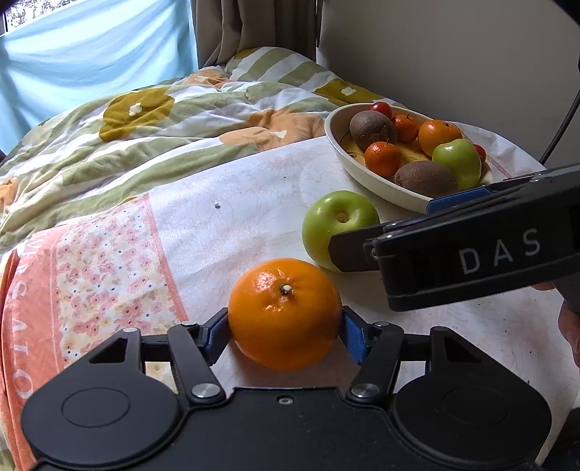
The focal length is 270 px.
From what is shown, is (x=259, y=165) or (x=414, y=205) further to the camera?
(x=259, y=165)

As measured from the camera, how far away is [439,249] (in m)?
0.067

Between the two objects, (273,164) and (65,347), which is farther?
(273,164)

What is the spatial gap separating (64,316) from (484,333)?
0.325 metres

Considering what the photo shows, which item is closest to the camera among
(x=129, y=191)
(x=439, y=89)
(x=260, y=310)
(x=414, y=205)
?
(x=260, y=310)

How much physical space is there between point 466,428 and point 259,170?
0.835ft

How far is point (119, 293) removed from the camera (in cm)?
17.0

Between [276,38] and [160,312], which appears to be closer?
[160,312]

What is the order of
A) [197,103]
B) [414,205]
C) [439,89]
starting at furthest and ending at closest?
[439,89] → [197,103] → [414,205]

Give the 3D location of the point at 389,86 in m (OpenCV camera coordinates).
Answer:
(0.433, -0.690, 0.918)

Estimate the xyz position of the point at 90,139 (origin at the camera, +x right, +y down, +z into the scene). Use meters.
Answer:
(-0.589, -0.337, 0.604)

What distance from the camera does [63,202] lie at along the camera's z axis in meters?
0.486

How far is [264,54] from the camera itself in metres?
0.861

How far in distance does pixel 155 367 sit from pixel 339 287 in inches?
5.18

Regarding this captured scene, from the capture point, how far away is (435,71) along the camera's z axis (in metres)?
0.697

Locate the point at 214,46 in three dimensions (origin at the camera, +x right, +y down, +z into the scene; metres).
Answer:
(-0.313, -0.904, 0.910)

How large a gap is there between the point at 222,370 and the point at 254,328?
5.2 centimetres

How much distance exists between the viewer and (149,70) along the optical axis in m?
0.975

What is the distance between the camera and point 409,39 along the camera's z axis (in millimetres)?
700

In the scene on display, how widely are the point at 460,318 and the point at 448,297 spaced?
13.5 cm

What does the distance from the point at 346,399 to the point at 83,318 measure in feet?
0.627

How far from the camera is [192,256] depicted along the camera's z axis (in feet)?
0.634

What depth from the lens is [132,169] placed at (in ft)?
1.800
